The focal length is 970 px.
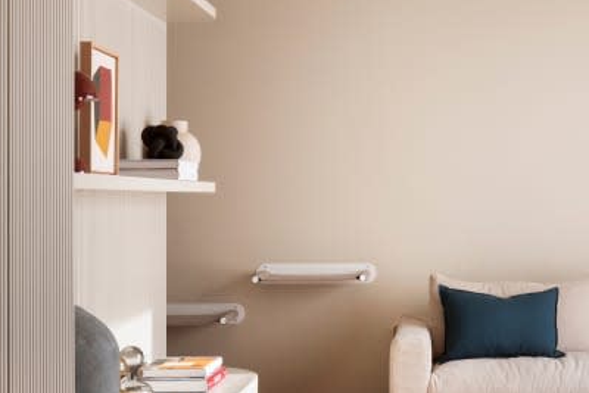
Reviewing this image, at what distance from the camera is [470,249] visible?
5249mm

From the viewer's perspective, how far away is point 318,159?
5335mm

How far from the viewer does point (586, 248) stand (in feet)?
17.0

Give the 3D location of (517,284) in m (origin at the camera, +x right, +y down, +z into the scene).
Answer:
(1.14, 0.45, 4.88)

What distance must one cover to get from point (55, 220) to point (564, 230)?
3846 millimetres

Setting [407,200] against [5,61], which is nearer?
[5,61]

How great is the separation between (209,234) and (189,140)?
158 cm

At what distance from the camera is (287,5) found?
5.35m

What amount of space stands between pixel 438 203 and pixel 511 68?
850mm

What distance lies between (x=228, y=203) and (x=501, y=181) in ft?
4.92

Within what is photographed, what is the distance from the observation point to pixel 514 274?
17.1 ft

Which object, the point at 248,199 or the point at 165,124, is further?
the point at 248,199

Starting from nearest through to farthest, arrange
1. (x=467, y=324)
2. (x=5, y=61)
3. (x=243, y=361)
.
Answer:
(x=5, y=61)
(x=467, y=324)
(x=243, y=361)

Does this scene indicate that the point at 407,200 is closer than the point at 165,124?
No

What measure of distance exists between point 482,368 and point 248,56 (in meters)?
2.16

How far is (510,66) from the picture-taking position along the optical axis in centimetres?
522

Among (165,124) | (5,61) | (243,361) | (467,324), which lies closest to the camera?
(5,61)

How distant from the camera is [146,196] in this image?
12.9 feet

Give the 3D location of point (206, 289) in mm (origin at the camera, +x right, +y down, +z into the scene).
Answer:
(-472, 505, 5396)

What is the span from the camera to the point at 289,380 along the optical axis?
17.6 feet

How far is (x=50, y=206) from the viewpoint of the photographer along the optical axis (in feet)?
6.05

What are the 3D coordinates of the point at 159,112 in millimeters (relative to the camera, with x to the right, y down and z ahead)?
(-559, -353, 4133)

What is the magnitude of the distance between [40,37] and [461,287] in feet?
11.1
